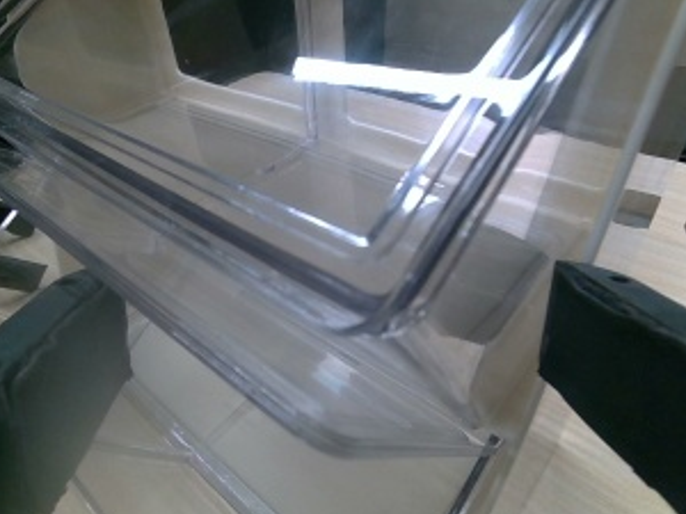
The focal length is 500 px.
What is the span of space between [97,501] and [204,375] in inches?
3.36

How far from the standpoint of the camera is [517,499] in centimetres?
23.1

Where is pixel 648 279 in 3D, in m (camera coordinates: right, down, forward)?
(0.194, 0.015, 0.339)

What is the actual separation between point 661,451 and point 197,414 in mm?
241

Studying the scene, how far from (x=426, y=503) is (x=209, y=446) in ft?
0.37

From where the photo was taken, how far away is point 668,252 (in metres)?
0.36

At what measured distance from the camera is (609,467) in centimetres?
24.6

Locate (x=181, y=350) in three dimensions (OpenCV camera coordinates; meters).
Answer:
(-0.103, 0.060, 0.308)

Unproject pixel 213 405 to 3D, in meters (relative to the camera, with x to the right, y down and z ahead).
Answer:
(-0.074, 0.085, 0.278)

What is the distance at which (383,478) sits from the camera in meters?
0.24

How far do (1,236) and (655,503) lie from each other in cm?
48.6

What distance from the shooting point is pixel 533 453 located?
241 mm

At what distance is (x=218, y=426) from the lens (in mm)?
268

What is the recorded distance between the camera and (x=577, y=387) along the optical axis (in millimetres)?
95

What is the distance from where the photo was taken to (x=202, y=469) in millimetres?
250

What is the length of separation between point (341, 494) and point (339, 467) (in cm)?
1.4

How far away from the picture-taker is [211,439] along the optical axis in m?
0.26

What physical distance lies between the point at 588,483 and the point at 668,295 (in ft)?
0.49
